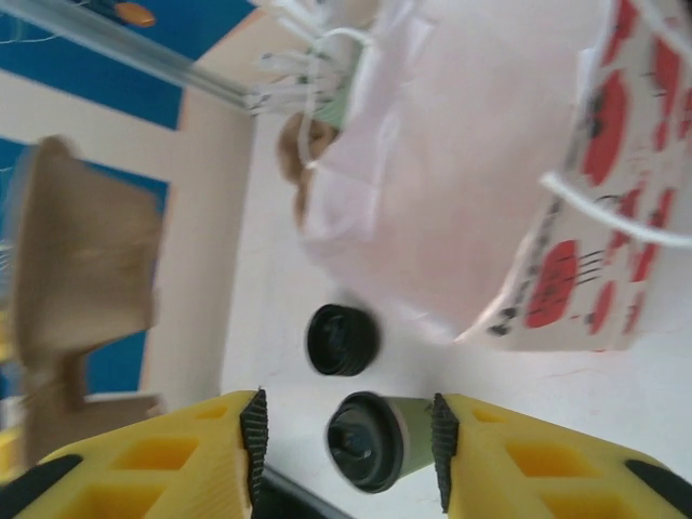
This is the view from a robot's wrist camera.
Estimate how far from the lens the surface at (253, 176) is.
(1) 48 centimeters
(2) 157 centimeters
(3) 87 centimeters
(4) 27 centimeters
3
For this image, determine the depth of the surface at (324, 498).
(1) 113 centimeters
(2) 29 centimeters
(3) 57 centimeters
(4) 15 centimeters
3
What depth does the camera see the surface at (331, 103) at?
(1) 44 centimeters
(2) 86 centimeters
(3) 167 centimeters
1
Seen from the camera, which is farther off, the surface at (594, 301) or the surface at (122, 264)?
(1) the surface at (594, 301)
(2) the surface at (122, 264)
1
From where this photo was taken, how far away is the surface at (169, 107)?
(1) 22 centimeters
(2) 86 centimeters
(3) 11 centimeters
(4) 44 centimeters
2
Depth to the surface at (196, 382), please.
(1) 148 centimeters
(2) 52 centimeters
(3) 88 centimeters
3
